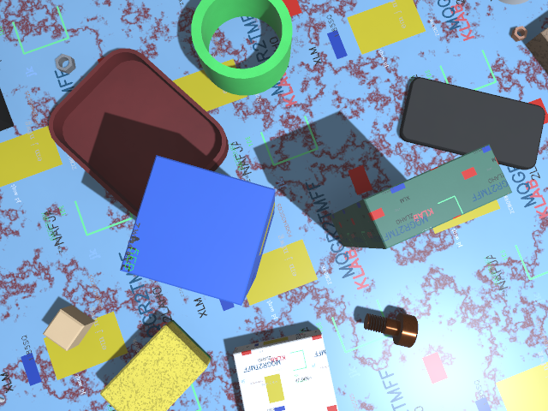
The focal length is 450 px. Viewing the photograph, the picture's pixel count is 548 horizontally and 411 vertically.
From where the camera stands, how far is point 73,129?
17.93 inches

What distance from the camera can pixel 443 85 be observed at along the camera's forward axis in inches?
17.89

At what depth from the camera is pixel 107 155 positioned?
45.3 cm

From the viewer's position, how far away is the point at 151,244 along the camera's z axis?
9.87 inches

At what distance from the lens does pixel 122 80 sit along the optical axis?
1.508ft

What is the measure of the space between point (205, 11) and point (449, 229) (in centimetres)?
32.0

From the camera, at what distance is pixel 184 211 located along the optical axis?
0.827 feet

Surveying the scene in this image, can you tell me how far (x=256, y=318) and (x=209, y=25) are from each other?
0.967 feet

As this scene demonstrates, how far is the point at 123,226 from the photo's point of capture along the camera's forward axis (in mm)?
450

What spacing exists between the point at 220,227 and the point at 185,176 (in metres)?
0.035

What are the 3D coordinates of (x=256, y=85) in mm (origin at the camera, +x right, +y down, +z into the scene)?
(-17, -118, 436)

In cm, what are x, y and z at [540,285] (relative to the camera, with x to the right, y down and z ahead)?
(26.9, 8.1, 44.6)

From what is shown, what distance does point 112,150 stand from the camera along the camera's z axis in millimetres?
454

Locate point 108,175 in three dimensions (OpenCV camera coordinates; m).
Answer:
(-0.167, -0.031, 0.452)

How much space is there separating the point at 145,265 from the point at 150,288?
20.8 centimetres

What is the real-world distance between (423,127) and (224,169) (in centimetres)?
20.6

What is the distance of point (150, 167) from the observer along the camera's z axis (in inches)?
17.81
